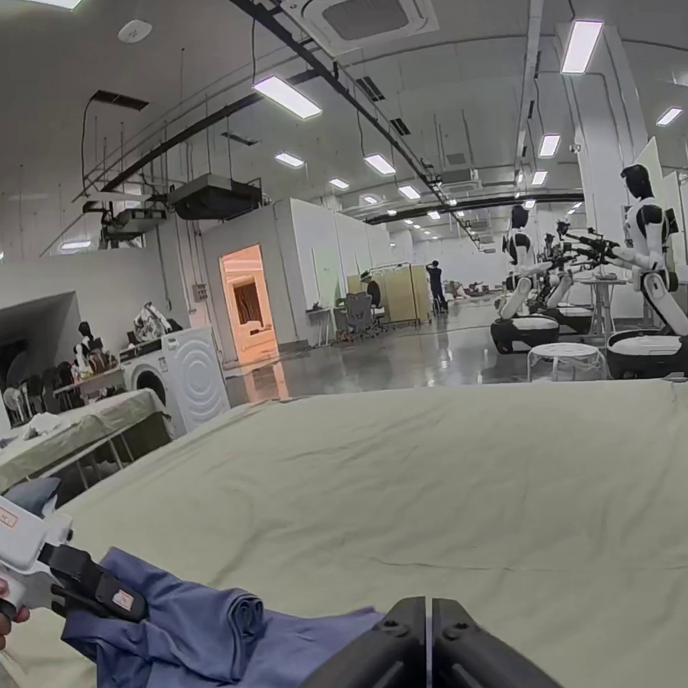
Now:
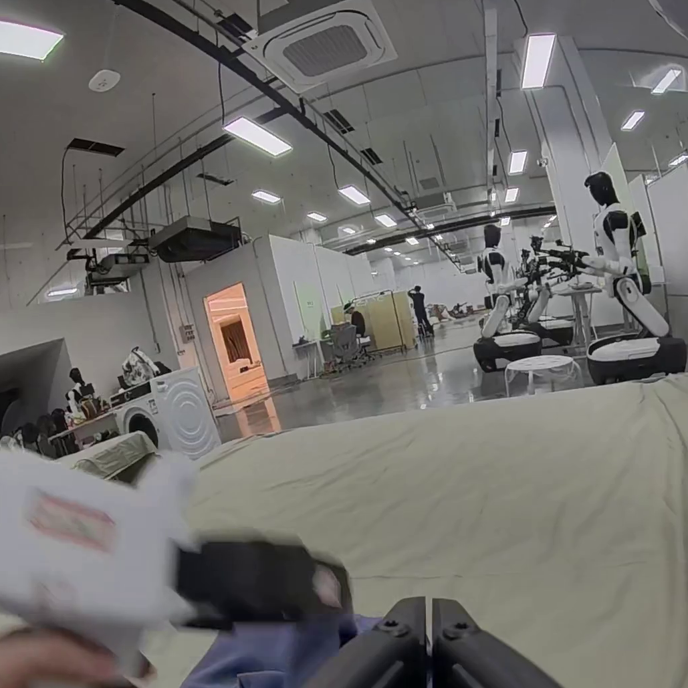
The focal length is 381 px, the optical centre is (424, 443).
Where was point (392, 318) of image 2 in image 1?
[408, 291]
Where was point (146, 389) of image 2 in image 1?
[157, 346]
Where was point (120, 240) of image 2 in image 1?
[138, 195]
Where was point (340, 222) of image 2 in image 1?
[362, 190]
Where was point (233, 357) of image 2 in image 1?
[243, 319]
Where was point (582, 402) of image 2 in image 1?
[613, 395]
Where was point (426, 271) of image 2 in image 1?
[444, 247]
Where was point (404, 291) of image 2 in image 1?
[422, 265]
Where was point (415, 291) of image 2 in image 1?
[433, 265]
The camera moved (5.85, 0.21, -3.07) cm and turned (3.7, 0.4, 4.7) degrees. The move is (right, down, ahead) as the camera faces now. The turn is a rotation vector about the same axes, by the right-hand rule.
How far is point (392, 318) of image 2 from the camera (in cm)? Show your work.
In image 1: (408, 291)
Lens distortion: too large to triangulate
Depth by eye ≈ 790.5 cm
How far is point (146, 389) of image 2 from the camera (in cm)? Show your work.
In image 1: (157, 346)
Lens distortion: too large to triangulate
Depth by eye ≈ 232.9 cm
